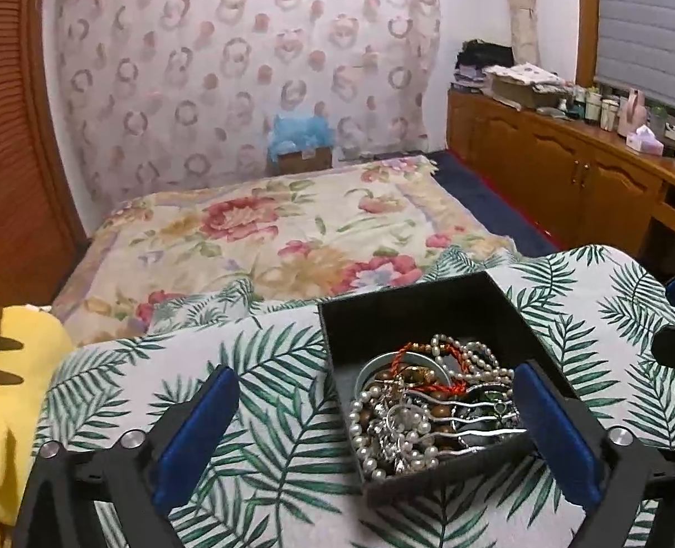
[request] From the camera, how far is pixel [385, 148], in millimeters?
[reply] 2045
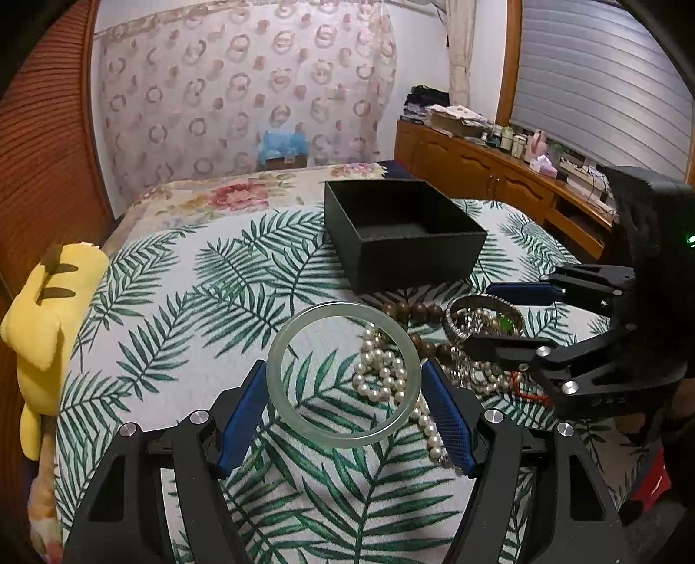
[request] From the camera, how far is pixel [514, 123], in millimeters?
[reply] 1371
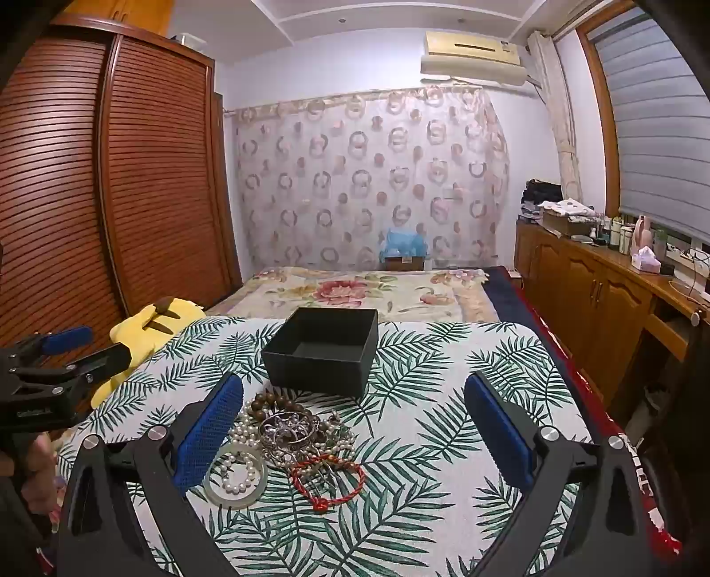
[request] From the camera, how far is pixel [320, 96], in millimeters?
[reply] 1796
